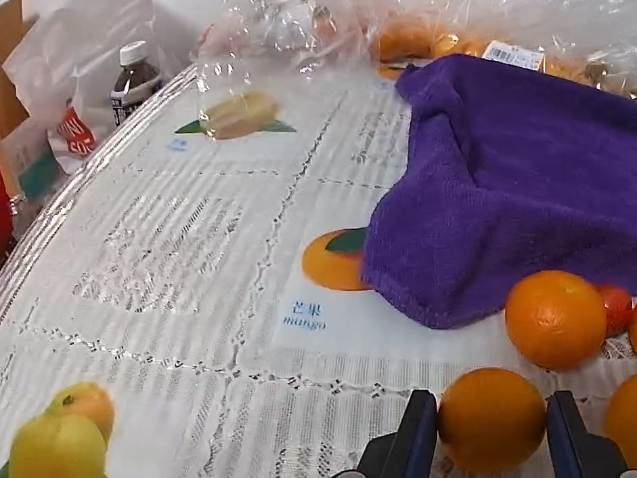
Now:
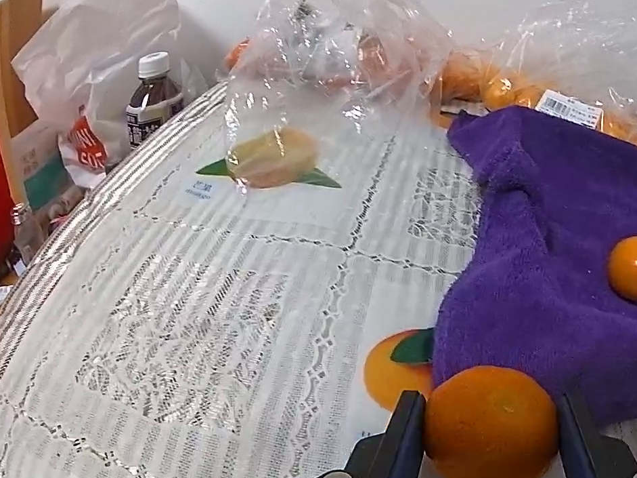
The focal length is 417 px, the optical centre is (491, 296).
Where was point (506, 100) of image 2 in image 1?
[452, 52]
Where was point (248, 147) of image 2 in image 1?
[218, 107]
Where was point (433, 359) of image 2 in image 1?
[363, 249]
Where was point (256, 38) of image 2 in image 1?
[221, 18]
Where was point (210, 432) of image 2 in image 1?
[177, 315]
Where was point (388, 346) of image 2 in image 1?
[324, 239]
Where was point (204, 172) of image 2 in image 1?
[181, 131]
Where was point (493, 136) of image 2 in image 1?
[429, 77]
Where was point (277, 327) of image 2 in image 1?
[236, 235]
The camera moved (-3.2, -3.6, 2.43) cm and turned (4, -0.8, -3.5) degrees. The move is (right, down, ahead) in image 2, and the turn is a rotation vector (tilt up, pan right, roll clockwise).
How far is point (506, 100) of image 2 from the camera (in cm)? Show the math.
Same point in image 1: (452, 52)
Lens distortion: too large to triangulate
Depth ≈ 35.8 cm
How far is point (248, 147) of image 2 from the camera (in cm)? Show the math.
Same point in image 1: (218, 107)
Lens distortion: too large to triangulate
Depth ≈ 19.6 cm
